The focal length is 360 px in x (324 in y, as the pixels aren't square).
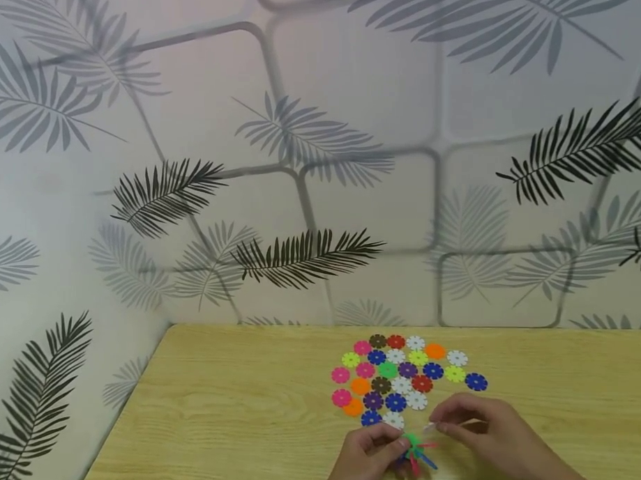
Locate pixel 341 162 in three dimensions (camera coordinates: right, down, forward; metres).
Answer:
(0.028, -0.119, 0.498)

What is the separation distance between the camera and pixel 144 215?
0.590 m

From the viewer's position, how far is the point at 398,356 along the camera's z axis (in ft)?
2.151

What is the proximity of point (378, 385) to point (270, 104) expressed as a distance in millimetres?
518

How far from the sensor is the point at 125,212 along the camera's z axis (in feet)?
1.928

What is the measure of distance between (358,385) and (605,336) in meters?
0.422

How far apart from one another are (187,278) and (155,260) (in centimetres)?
7.3

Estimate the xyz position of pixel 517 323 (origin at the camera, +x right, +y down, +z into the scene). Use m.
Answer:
(0.346, 0.163, 0.670)

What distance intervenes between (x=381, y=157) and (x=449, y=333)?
40.0 centimetres

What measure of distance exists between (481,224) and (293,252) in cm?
29.9

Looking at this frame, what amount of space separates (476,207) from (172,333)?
665 millimetres

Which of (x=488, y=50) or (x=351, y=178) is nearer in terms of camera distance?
(x=488, y=50)

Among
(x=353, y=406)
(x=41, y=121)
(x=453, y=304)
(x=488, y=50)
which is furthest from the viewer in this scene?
(x=453, y=304)

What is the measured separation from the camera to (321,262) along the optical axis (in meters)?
0.639

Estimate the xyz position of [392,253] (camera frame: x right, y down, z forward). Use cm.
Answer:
(11.7, 2.5, 60.9)

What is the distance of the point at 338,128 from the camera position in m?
0.472

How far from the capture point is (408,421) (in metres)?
0.566

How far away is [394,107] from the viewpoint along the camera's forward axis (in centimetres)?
45.0

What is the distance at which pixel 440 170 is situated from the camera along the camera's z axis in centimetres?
50.7

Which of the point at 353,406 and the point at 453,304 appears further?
the point at 453,304

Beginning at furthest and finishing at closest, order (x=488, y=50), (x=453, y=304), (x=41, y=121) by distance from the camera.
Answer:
(x=453, y=304) → (x=41, y=121) → (x=488, y=50)

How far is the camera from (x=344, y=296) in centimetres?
68.8

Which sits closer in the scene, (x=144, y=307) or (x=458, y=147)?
(x=458, y=147)
